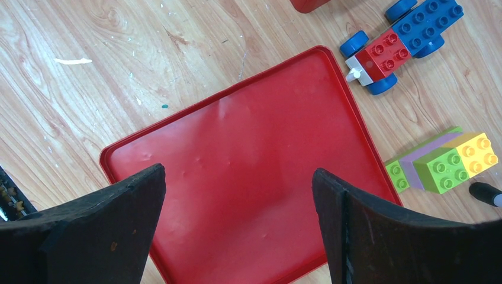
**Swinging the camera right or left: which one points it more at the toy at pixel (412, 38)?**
right

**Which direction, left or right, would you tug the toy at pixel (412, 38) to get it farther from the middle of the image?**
right

